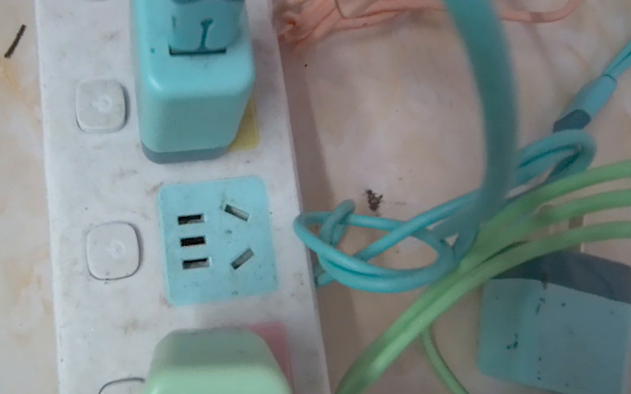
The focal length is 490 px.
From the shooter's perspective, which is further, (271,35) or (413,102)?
(413,102)

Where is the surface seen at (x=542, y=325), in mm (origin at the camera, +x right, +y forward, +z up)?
(71, 175, -39)

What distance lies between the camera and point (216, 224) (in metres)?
0.146

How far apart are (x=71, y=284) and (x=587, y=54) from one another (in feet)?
0.750

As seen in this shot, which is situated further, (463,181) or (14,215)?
(463,181)

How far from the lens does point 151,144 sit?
125 mm

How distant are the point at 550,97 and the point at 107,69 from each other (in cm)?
18.1

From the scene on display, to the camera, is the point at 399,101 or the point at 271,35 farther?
the point at 399,101

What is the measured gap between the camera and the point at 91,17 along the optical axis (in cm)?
14.7

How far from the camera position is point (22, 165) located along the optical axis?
15.8cm

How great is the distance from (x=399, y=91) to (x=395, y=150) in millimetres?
23

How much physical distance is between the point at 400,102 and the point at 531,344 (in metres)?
0.094

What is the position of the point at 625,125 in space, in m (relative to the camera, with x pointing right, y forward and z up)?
(0.127, 0.238, 0.028)

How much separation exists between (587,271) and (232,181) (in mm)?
124

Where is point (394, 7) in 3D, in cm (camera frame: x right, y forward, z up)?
(2.8, 20.5, 6.9)

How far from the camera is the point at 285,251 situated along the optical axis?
0.493 ft

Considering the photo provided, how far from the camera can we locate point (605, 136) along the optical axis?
234 millimetres

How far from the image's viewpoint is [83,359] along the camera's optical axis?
126mm

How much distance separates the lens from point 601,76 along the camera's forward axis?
22.4 centimetres

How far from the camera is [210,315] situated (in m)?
0.140

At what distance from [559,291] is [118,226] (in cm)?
14.5
